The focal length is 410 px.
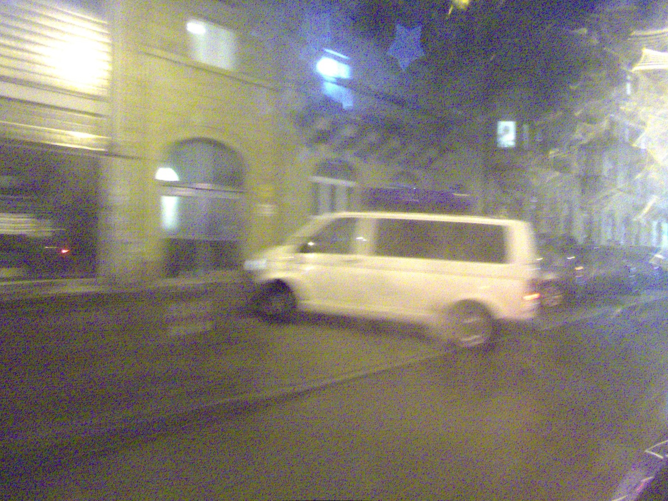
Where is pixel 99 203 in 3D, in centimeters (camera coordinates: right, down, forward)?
(-537, -103, 935)

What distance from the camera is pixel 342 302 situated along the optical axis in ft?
21.6

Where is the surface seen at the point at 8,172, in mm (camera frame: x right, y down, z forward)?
(-7691, -1763, 9607)

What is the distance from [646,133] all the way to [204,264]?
39.7 metres

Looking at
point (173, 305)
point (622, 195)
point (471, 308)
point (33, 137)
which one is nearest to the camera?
point (471, 308)

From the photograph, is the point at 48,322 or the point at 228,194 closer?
the point at 48,322

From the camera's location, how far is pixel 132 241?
8300 millimetres

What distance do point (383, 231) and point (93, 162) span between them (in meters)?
6.94

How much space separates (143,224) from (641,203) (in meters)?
37.2

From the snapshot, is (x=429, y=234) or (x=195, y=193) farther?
(x=195, y=193)

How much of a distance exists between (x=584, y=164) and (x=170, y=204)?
25911mm

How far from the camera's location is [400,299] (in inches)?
250

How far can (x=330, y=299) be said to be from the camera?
6.65m

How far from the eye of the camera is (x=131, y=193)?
9.51 meters

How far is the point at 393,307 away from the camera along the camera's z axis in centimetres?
639

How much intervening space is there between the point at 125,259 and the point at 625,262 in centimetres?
1318

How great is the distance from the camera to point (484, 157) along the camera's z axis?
19.0 metres

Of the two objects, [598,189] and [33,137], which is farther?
[598,189]

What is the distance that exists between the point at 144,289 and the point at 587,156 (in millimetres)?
28029

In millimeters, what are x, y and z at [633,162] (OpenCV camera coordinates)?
(23207, -6582, 32560)

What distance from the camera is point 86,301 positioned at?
7.24m

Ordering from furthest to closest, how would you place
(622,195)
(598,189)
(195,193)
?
(622,195), (598,189), (195,193)

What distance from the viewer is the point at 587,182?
26.5m
